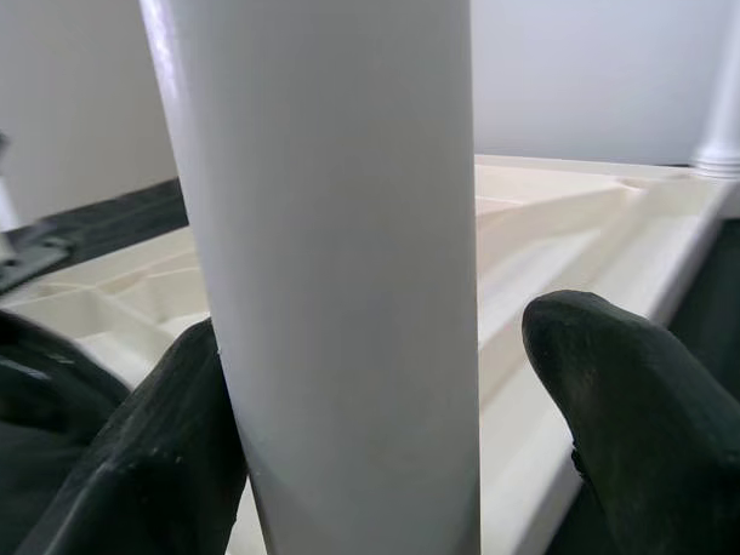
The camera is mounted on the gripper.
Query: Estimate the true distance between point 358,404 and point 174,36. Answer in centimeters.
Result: 4.9cm
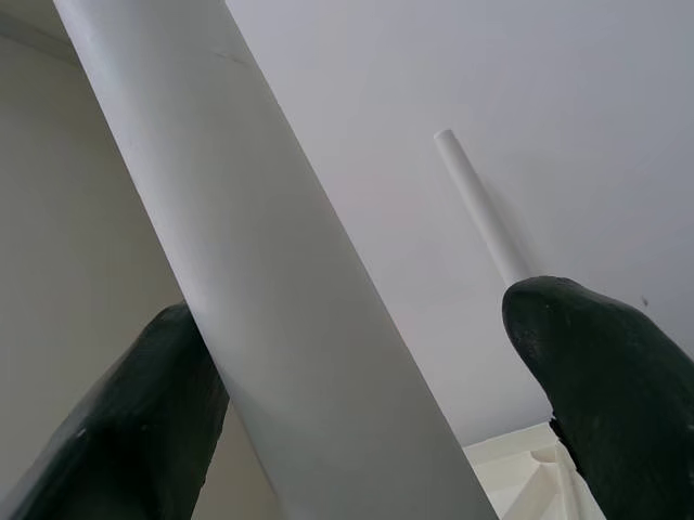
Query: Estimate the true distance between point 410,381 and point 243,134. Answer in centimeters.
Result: 5.6cm
